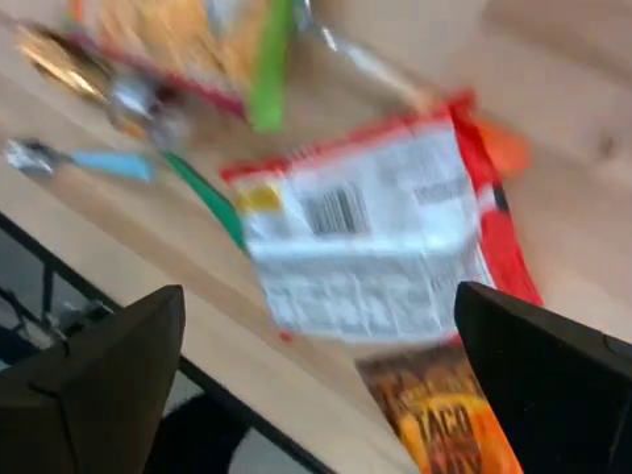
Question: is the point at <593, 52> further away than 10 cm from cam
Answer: Yes.

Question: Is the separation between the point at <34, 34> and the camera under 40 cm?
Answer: Yes.

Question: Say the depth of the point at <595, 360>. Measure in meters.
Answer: Around 0.069 m.

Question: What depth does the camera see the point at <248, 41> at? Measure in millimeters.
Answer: Around 176 mm.

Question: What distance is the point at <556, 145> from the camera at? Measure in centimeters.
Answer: Around 19.0 cm.

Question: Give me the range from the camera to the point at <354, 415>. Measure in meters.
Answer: Around 0.299 m.

